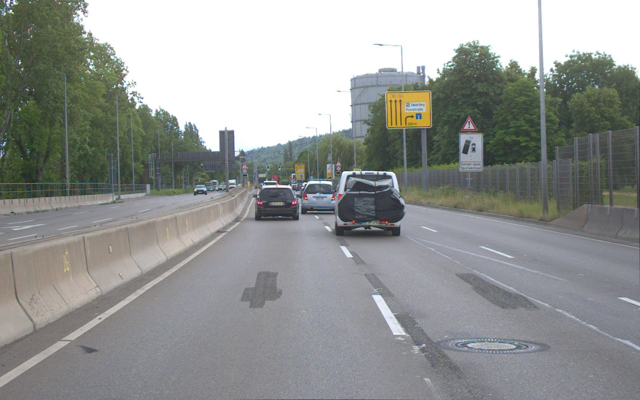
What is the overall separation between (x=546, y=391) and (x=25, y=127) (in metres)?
74.8

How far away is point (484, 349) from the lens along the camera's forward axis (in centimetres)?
1069

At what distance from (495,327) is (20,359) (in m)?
5.11

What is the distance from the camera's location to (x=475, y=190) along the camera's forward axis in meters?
64.1

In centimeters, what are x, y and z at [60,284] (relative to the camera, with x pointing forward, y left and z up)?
(1307, 295, -100)

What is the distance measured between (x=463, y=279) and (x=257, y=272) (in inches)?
142

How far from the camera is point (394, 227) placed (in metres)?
31.2

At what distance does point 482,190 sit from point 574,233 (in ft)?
100

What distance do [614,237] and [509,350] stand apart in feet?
70.8

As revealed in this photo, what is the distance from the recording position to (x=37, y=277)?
475 inches

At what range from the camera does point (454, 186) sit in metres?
73.0

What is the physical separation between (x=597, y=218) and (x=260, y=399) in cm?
2708

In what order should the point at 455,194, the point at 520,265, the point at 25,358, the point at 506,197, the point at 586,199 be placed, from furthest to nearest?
1. the point at 455,194
2. the point at 506,197
3. the point at 586,199
4. the point at 520,265
5. the point at 25,358

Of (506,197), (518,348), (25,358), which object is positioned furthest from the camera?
(506,197)

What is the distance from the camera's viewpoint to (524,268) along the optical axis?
20.6 m

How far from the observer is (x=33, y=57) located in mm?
74894

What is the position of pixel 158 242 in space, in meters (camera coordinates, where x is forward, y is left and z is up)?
(20.98, 2.92, -0.85)

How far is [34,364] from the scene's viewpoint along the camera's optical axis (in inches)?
375

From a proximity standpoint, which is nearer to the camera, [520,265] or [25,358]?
[25,358]

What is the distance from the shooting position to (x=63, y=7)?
78.3m

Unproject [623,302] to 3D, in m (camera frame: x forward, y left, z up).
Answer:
(14.93, -4.00, -1.39)

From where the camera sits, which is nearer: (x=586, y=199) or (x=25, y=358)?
(x=25, y=358)

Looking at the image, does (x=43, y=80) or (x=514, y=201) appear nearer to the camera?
(x=514, y=201)
